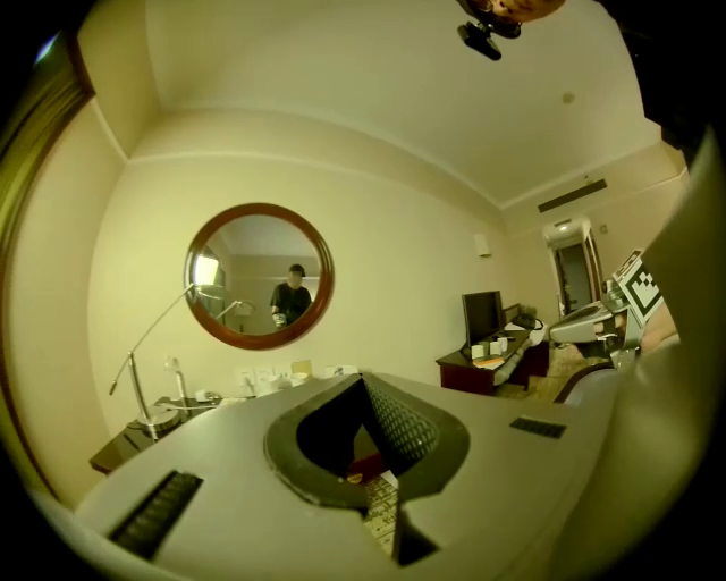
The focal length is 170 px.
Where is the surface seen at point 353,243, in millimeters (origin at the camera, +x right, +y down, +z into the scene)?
(-31, -291, 1094)

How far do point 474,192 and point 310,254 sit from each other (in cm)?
279.4

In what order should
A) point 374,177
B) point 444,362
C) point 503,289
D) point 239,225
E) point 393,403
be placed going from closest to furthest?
point 393,403 < point 239,225 < point 444,362 < point 374,177 < point 503,289

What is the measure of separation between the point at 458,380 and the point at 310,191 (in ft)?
5.492

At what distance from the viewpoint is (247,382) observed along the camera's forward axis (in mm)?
703

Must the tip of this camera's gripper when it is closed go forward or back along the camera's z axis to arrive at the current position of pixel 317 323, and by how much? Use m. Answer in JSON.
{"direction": "forward", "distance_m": 0.803}

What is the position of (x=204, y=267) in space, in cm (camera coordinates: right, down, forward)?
(-78.0, -10.6, 69.9)

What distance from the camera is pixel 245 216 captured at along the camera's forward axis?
82.7cm

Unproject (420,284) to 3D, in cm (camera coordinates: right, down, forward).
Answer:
(48.4, -2.9, 128.8)

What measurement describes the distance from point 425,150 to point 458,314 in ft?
6.283

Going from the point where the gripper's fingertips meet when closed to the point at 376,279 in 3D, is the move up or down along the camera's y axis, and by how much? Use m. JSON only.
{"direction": "up", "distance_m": 0.108}

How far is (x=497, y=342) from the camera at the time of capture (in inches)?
40.22

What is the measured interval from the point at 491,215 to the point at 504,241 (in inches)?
20.32

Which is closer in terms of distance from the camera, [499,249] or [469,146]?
[469,146]

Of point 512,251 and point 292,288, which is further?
point 512,251

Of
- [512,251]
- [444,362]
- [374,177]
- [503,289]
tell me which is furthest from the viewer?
[512,251]

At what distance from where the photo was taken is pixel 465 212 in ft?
6.205

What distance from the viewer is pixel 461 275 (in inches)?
61.65

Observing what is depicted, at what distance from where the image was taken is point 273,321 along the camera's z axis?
0.813 m

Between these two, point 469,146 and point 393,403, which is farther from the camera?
point 469,146

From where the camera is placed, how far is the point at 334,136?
1.182m

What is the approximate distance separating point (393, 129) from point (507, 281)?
2.629 m

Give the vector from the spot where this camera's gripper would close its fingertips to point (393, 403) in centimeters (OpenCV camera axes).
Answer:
(0.9, 0.4, -3.5)

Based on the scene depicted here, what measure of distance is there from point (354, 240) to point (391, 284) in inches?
15.49

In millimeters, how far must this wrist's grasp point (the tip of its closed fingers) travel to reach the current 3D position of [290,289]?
854

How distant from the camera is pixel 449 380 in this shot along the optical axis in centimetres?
111.9

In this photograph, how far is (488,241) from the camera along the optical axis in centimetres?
206.5
